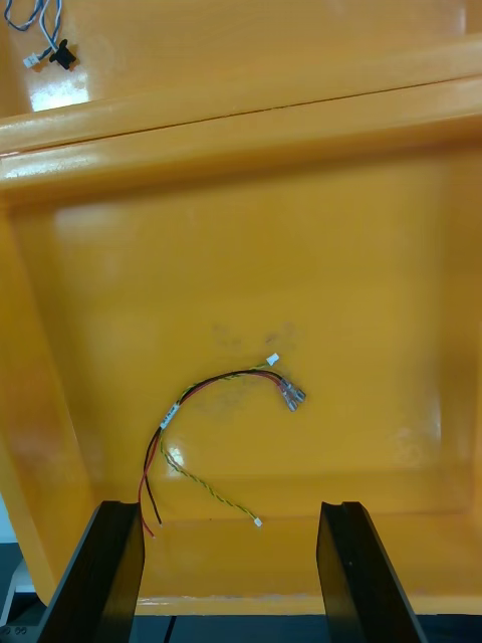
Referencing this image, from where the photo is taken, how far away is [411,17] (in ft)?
0.686

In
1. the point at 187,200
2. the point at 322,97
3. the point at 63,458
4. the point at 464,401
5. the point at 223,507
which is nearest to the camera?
the point at 322,97

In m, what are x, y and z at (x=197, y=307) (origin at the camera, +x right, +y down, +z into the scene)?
(-0.024, -0.009, 0.269)

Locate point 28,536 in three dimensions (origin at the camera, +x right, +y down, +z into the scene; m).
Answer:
(-0.136, 0.143, 0.261)

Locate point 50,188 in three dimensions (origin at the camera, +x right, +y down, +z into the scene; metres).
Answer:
(-0.095, -0.070, 0.206)

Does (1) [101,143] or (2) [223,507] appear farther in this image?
(2) [223,507]

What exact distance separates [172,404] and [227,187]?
0.519ft

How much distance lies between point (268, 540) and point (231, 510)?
3.6 centimetres

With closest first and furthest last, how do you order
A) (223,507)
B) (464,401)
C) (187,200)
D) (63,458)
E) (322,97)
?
1. (322,97)
2. (187,200)
3. (464,401)
4. (63,458)
5. (223,507)

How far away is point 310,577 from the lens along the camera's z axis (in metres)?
0.269

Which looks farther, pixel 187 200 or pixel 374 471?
pixel 374 471

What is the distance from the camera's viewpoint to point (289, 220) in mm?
246

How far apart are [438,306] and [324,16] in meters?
0.181

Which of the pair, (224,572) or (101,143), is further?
(224,572)

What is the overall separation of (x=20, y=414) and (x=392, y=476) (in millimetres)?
268

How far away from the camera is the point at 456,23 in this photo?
20.9 centimetres

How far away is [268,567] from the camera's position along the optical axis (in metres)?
0.281

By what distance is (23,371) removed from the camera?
0.865ft

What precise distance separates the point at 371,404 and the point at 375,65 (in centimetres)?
20.6

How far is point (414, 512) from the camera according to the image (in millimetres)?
304

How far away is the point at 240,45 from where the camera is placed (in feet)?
0.717

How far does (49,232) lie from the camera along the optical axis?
0.261m

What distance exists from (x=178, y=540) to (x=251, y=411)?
4.86 inches
